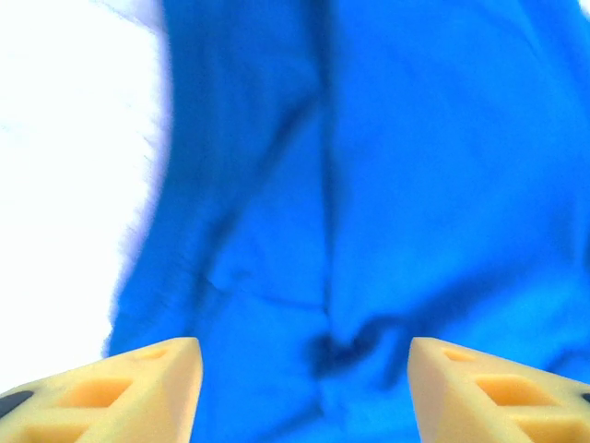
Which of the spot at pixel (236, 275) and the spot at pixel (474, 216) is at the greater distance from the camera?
The spot at pixel (474, 216).
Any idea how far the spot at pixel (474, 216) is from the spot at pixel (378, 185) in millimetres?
Approx. 53 millimeters.
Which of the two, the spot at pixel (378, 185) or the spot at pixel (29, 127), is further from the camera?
The spot at pixel (378, 185).
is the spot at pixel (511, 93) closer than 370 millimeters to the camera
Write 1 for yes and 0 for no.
1
